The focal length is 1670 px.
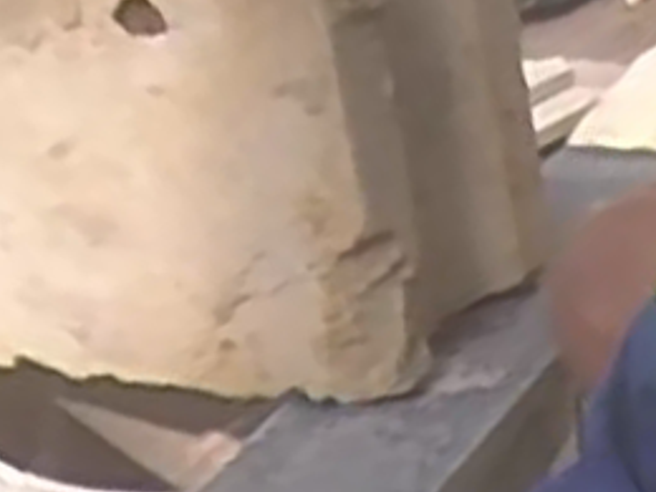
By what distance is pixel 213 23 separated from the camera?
64.6 centimetres

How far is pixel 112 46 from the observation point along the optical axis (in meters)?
0.68

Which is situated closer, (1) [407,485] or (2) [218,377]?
(1) [407,485]

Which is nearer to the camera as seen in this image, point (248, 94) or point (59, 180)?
point (248, 94)

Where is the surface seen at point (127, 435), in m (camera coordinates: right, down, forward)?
(-0.114, 0.108, 0.961)

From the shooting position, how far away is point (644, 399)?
33.6 cm

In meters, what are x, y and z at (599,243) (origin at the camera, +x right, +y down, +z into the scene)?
(0.110, -0.001, 0.672)

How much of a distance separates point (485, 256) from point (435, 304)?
0.102 ft

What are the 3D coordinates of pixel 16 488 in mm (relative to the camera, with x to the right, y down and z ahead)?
(-134, 104, 727)

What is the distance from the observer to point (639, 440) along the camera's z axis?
0.33 metres

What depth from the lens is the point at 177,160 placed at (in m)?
0.69

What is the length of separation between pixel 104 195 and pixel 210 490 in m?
0.14

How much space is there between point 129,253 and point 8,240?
2.75 inches

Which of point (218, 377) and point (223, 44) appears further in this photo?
point (218, 377)

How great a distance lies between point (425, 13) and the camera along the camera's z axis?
702 millimetres

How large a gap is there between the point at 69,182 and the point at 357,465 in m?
0.18

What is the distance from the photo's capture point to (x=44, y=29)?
70.0 cm

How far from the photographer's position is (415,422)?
26.78 inches

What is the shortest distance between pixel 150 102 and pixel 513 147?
0.17m

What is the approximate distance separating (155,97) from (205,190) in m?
0.04

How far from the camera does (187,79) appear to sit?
2.190 ft
